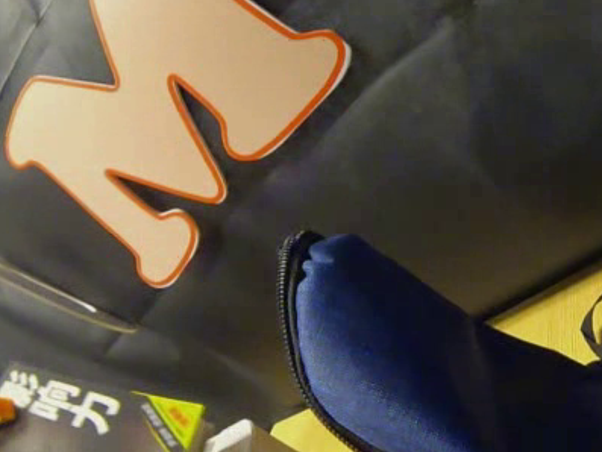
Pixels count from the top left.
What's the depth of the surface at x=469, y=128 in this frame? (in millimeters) 348 millimetres.
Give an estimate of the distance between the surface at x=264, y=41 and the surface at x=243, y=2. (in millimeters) 42 millimetres.
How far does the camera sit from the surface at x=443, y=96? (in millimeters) 340 millimetres.
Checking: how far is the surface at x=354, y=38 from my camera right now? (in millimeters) 337 millimetres.
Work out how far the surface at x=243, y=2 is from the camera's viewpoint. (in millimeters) 346 millimetres.
